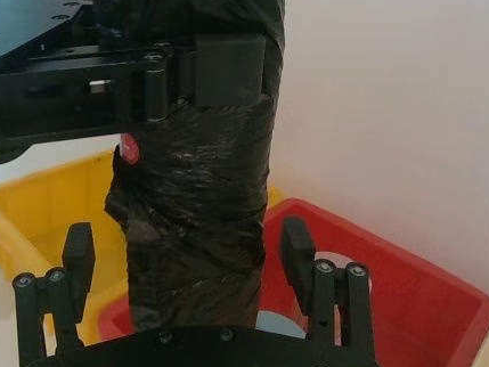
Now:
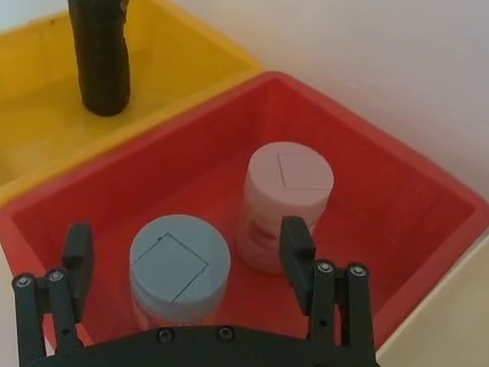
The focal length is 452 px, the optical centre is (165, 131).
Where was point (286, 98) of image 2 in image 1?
[306, 221]
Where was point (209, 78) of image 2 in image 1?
hidden
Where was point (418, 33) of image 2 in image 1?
[403, 167]
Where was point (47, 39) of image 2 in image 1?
[92, 174]
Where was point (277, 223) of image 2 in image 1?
hidden
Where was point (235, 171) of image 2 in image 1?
[267, 287]
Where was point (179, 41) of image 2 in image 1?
hidden
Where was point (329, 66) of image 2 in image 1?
[332, 196]
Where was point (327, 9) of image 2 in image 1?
[326, 150]
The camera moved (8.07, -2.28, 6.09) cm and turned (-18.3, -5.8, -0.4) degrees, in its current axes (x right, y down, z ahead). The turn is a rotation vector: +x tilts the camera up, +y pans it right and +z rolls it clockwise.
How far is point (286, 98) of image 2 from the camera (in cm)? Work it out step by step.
Match in image 1: (306, 221)
Lens distortion: small
Corrected for the turn = (306, 221) rotated by (18.3, 5.8, 0.4) degrees = (356, 77)
Shift in x = 356 - 286 = 70 px
Pixels from centre = 356 - 165 = 191 px
Depth = (focal length * move right - pixels from centre * move ahead) / shift = (452 * 8.07 - 191 * 6.09) / 70 = (3647.64 - 1163.19) / 70 = 2484.45 / 70 = 35.5 cm
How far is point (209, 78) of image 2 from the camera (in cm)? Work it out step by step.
Match in image 1: hidden, so can't triangulate
Estimated depth ~ 41.4 cm
